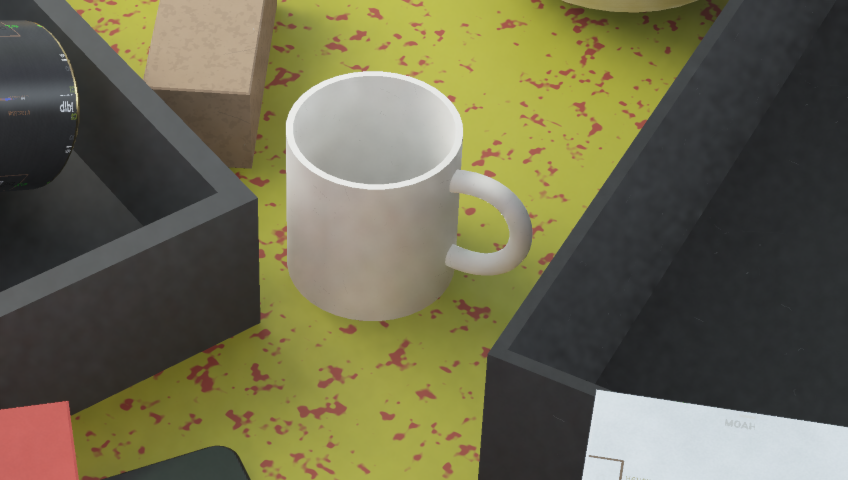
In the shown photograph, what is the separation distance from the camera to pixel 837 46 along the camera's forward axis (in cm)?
117.1

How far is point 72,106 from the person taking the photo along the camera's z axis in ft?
3.296

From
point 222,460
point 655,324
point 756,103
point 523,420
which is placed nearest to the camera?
point 523,420

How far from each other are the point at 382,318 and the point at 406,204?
0.221ft

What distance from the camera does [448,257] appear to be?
3.373ft

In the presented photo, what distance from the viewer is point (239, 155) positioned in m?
1.090

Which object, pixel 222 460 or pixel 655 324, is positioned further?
pixel 655 324

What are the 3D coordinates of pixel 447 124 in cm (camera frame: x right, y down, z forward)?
(1.0, -5.0, 101.9)

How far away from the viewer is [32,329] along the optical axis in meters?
0.937

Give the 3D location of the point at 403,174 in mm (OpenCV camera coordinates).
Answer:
(-9, -30, 1063)

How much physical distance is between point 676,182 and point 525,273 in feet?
0.282

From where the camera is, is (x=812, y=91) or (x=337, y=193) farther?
(x=812, y=91)

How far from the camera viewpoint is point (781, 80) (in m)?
1.141

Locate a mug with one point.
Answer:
(384,225)

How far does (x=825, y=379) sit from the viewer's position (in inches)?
39.75

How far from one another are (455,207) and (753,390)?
5.89 inches

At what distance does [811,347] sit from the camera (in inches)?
40.27

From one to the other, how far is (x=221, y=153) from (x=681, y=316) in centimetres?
22.7
